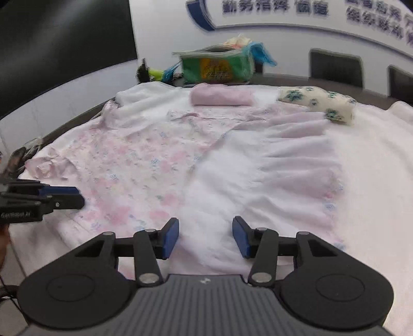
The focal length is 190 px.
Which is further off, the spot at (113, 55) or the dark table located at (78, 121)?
The spot at (113, 55).
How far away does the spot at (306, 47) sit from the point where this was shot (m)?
1.76 m.
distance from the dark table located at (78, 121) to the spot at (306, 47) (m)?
2.50 m.
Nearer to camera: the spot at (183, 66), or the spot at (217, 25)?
The spot at (183, 66).
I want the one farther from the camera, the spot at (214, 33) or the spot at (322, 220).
The spot at (214, 33).
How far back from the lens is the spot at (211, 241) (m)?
0.16 m.
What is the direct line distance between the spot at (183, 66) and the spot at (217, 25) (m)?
2.08 m.
